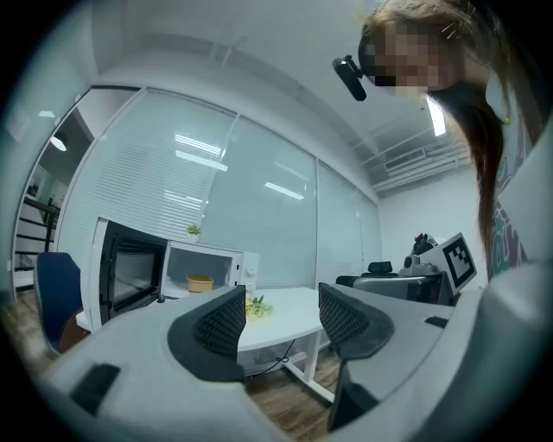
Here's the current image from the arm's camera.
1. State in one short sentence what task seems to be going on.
A gripper seems to be used for a task at a table with an open microwave.
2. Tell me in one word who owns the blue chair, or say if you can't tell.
Unknown
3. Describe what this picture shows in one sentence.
A wide-angle view past two dark gripper fingers shows an office-like room with an open white microwave, a white table, a blue chair, glass partitions and a person with long hair on the right.
4. Could you tell me how far apart the microwave seen at (217, 268) and the surface at (373, 206) really are? Roughly is fine. Spell it out.
Three hundred three centimetres
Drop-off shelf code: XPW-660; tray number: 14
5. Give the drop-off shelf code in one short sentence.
The drop-off shelf code is XPW-660.
